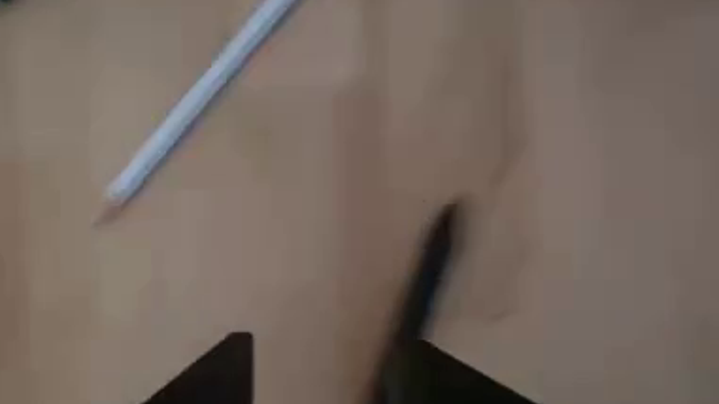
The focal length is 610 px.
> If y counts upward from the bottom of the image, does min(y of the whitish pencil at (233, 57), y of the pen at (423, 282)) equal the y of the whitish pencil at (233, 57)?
no
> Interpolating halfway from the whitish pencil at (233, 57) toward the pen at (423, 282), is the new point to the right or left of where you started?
right
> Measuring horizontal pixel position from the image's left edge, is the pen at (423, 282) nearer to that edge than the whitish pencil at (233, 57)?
no
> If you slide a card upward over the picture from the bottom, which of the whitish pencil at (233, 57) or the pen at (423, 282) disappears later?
the whitish pencil
